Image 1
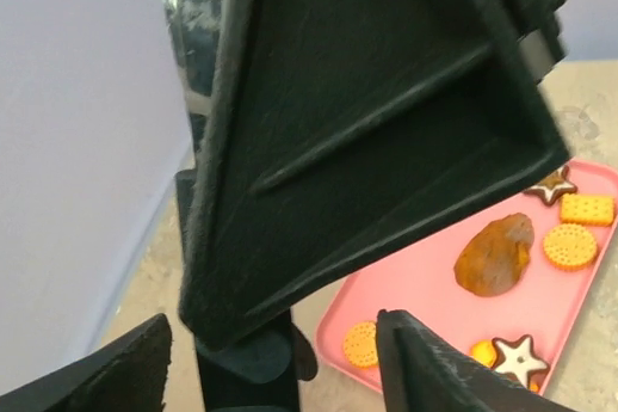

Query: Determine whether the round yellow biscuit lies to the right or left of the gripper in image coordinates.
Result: right
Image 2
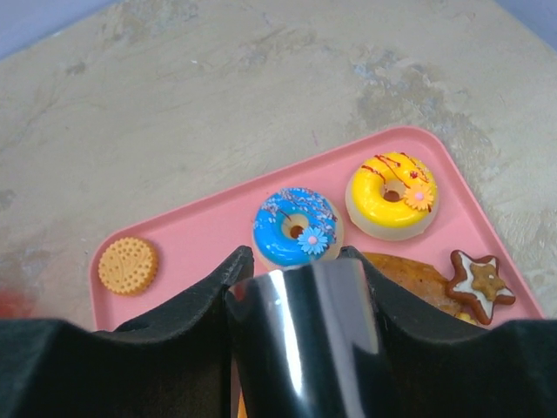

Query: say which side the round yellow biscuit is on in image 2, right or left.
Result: left
